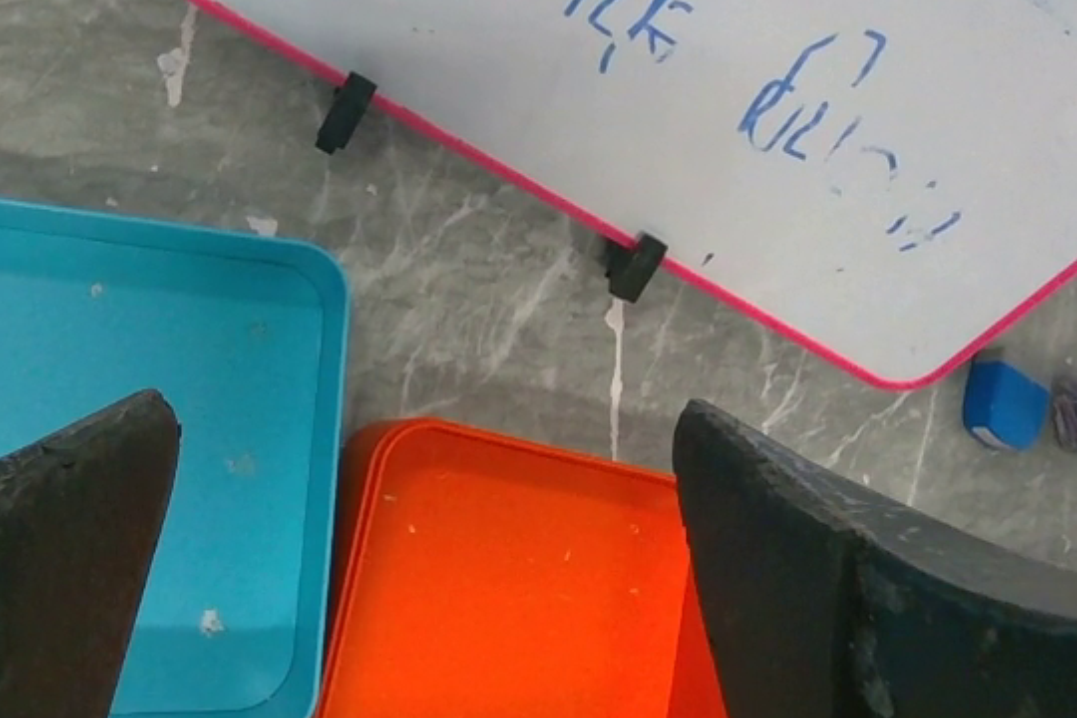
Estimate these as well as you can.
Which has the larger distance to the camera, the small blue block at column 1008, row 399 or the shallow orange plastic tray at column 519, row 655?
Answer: My answer is the small blue block.
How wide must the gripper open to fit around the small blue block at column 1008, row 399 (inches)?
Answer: Maybe 2.0 inches.
